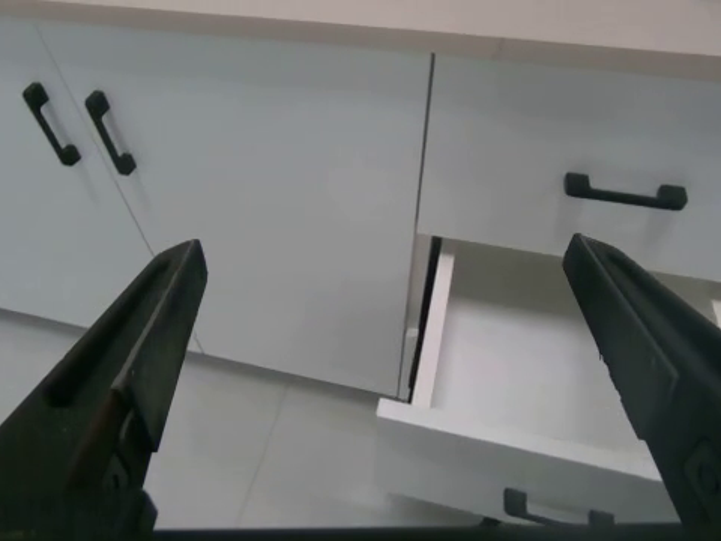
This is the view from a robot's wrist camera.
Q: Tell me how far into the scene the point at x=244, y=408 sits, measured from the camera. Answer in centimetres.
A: about 95.8 centimetres
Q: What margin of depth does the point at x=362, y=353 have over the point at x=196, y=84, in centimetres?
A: about 32.9 centimetres
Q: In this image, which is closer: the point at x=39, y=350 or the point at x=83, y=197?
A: the point at x=83, y=197
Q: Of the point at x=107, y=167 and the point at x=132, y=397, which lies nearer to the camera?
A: the point at x=132, y=397
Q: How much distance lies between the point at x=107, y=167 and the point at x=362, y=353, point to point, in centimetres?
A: about 45.7 centimetres
